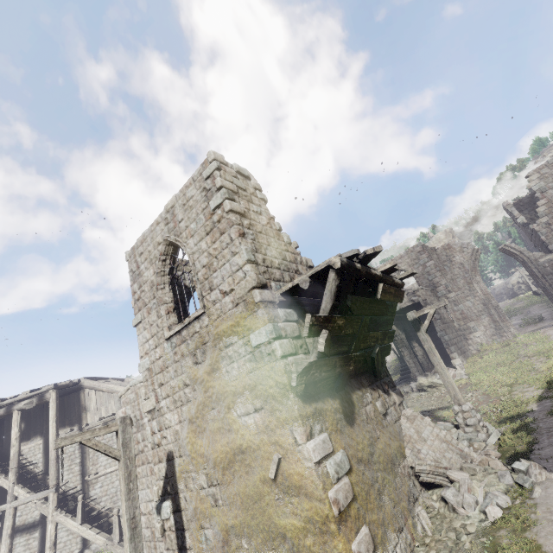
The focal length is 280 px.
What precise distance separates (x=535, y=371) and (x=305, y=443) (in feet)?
46.6

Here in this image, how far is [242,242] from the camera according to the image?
731 cm

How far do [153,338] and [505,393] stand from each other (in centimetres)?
1474

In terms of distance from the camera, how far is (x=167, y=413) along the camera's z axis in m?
8.36

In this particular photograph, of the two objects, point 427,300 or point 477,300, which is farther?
point 477,300

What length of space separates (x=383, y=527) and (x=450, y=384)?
600 centimetres

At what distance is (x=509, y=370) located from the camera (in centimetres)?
1512

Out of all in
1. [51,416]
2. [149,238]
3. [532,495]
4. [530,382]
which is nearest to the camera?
[532,495]

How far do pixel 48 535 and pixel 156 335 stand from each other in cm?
1405

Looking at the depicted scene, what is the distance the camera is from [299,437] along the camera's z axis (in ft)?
18.0

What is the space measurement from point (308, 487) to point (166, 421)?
505cm

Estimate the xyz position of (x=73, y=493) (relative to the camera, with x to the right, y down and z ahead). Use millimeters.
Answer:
(-11645, 12489, 15891)

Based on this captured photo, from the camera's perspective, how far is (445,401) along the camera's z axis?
1489 cm

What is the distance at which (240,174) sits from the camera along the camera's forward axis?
934 centimetres

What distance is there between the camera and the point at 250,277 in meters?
6.81

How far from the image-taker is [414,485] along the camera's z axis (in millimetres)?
7469

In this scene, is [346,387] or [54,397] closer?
[346,387]

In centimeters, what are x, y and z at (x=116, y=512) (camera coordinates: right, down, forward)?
(-812, 1198, 1402)

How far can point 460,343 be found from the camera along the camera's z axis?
22.2m

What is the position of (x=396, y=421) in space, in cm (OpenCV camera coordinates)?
(371, 449, 858)

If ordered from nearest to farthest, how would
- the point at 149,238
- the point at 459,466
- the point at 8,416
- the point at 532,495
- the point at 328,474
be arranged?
1. the point at 328,474
2. the point at 532,495
3. the point at 459,466
4. the point at 149,238
5. the point at 8,416

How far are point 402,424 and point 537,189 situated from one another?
78.5 feet

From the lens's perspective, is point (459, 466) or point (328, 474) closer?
point (328, 474)
